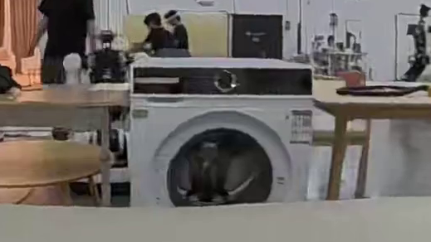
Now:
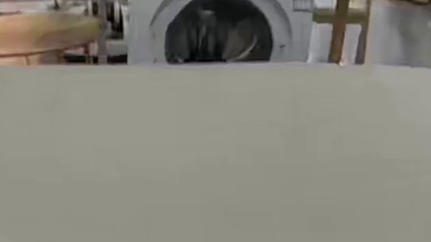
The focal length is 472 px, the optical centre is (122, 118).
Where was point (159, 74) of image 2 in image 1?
[161, 217]
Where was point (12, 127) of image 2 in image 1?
out of view
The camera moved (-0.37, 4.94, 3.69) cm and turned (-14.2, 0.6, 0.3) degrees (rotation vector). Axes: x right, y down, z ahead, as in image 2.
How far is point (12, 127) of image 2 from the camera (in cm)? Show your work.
Match in image 1: out of view, so can't triangulate
Estimated depth ≈ 66.5 cm
